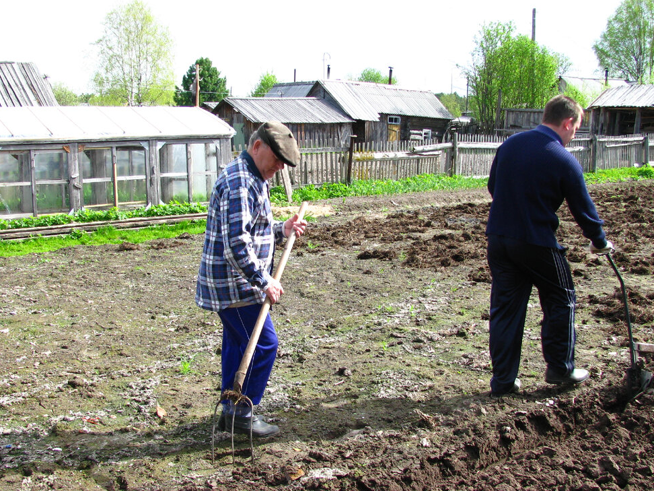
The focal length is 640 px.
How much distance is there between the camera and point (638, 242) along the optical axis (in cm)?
1064

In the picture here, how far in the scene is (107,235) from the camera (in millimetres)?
12778

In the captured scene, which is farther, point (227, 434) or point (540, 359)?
point (540, 359)

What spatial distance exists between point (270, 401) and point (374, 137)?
32.7 metres

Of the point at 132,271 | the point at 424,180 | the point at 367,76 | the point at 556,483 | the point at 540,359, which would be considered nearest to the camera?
the point at 556,483

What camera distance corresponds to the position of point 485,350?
5.73 metres

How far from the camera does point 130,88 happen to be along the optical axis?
49676 millimetres

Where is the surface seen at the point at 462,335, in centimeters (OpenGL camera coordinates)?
(129, -85, -615)

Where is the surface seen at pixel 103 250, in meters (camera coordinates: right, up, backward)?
(-3.87, -0.09, -11.00)

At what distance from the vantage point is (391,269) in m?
9.27

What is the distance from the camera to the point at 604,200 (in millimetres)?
16272

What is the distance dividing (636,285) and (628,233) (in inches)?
148

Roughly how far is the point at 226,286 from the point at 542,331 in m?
2.38

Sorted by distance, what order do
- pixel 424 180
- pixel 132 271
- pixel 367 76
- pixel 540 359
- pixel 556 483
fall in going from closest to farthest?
1. pixel 556 483
2. pixel 540 359
3. pixel 132 271
4. pixel 424 180
5. pixel 367 76

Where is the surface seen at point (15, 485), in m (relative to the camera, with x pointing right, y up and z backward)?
(-1.77, -1.36, -3.57)

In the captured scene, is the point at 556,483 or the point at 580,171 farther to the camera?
the point at 580,171

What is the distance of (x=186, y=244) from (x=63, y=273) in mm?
2751

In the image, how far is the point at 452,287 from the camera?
8.15 meters

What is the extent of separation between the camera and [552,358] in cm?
471

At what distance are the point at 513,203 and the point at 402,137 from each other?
35700 millimetres

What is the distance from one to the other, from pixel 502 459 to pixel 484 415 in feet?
1.41

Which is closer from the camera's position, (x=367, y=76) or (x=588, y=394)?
(x=588, y=394)

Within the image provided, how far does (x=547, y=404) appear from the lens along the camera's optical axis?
4.48m
